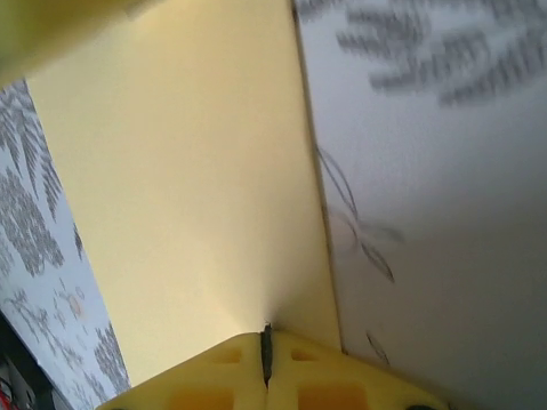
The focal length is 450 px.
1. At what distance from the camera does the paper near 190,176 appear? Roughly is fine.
Around 94mm
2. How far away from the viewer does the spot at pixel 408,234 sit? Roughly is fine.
Around 64mm
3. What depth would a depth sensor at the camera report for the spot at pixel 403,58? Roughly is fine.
Around 55mm
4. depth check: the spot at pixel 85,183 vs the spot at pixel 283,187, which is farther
The spot at pixel 85,183
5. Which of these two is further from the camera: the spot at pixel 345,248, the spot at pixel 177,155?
The spot at pixel 177,155
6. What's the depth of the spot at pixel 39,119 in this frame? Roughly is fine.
Around 135mm
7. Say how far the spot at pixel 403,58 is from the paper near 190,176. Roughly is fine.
Around 53mm
